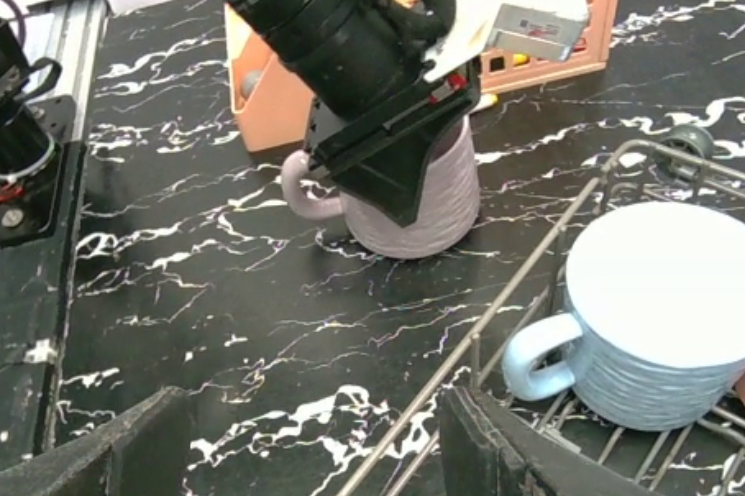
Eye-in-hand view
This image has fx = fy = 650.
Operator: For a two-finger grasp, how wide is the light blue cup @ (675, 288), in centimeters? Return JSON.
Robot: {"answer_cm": 9.4}
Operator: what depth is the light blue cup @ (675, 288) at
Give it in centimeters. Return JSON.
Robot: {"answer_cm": 30.6}
